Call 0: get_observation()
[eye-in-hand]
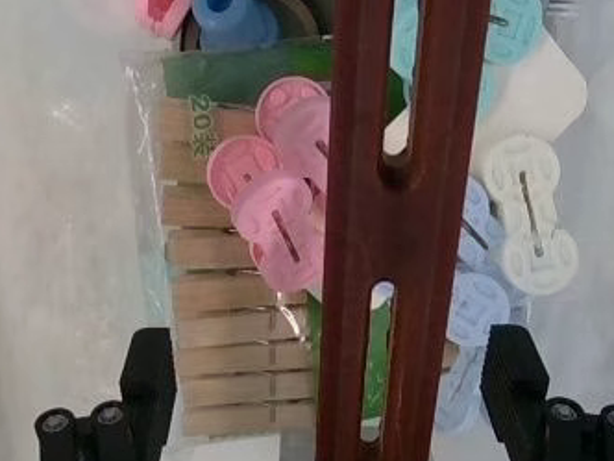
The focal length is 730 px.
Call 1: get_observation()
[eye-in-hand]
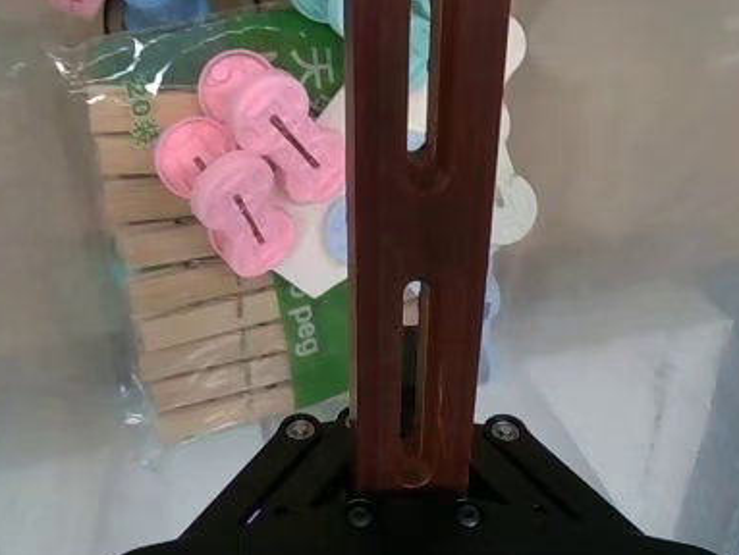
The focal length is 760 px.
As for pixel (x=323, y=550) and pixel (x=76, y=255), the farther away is pixel (x=76, y=255).
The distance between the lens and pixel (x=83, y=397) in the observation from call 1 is 365 mm.
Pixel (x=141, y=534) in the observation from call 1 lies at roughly 385 mm from the camera.
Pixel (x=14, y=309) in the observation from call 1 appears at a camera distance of 341 mm.
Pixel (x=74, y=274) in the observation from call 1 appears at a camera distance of 339 mm.
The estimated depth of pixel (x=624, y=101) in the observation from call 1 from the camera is 371 mm.
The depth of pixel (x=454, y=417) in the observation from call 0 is 283 mm.
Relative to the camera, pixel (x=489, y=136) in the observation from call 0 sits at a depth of 251 mm.
